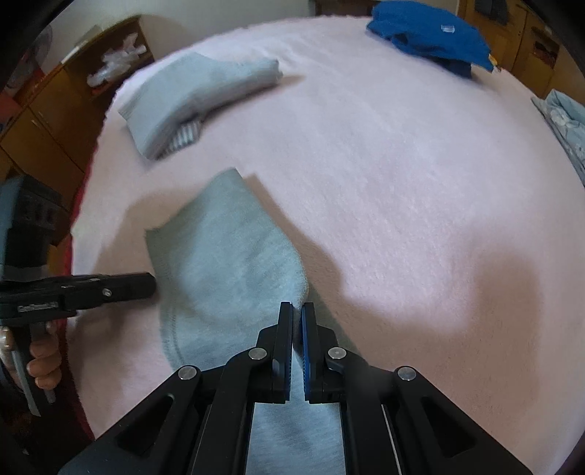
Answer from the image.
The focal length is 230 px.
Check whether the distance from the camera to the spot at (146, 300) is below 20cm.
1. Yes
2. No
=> 1
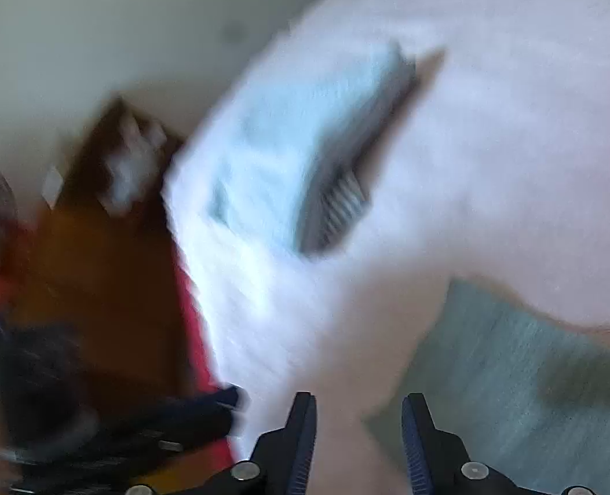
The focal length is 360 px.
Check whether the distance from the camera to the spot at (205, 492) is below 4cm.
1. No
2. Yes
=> 1
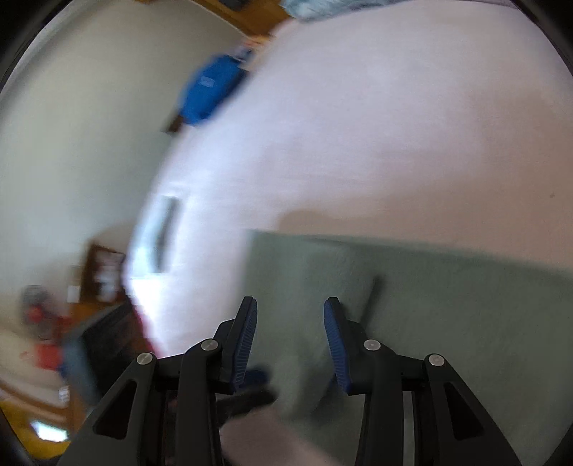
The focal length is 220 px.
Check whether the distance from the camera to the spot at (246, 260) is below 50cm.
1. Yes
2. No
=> 1
